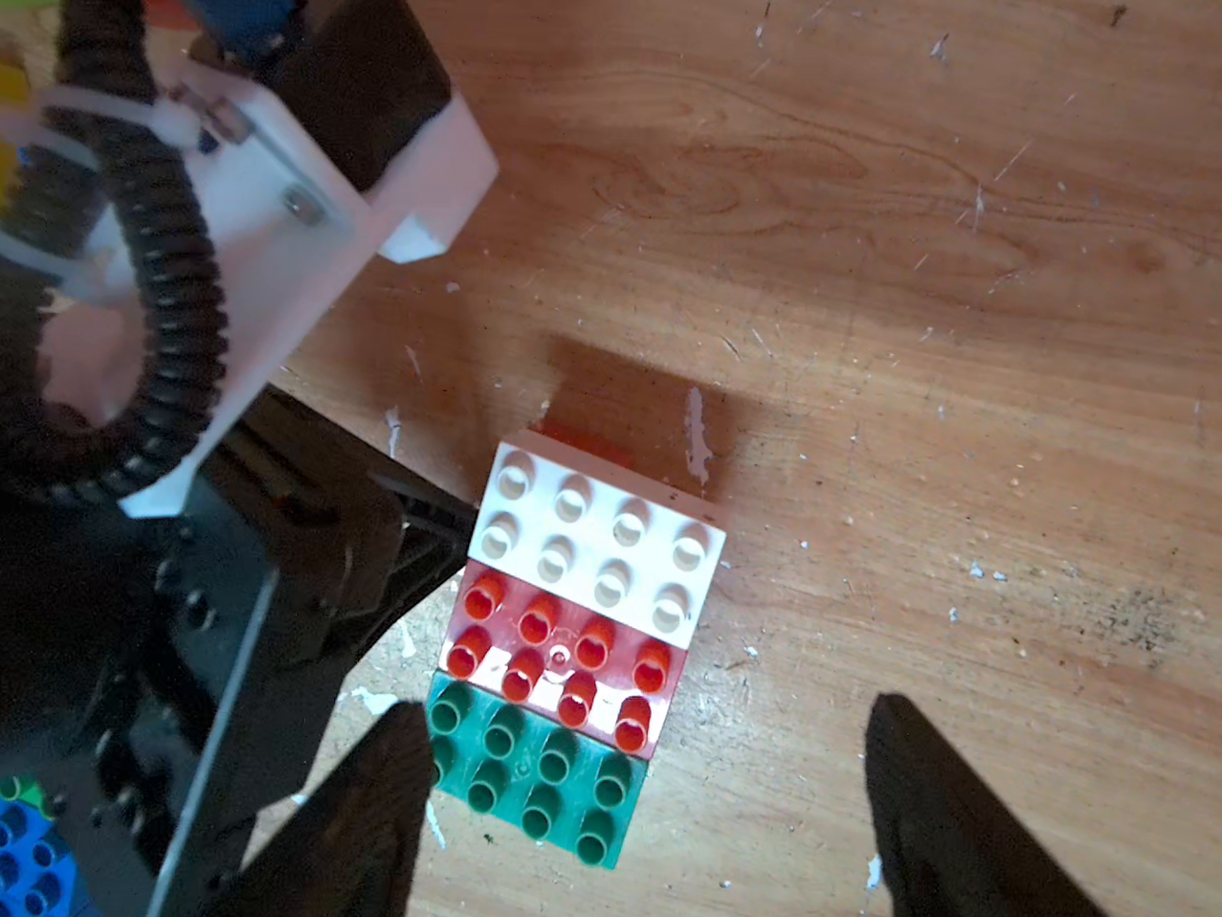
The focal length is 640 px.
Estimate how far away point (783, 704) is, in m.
0.206
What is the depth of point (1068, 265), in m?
0.186
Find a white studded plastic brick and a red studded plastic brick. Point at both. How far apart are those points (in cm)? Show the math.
White studded plastic brick: at (578, 527), depth ≈ 17.1 cm
Red studded plastic brick: at (540, 651), depth ≈ 17.6 cm
Gap across the image ≈ 3.4 cm
Depth gap = 17.6 - 17.1 = 0.5 cm
Total distance = √(gap across the image² + depth gap²) = √(3.4² + 0.5²) = 3.4 cm
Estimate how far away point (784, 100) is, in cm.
19.5
